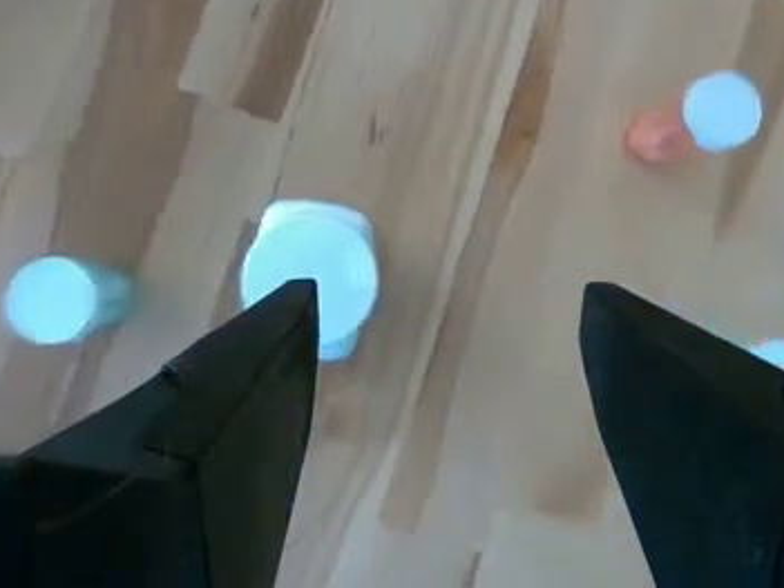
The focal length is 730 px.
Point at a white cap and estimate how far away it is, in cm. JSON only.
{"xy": [718, 108], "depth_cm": 25.1}
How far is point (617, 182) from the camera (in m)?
0.309
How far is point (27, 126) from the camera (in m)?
0.283
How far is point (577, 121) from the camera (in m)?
0.310
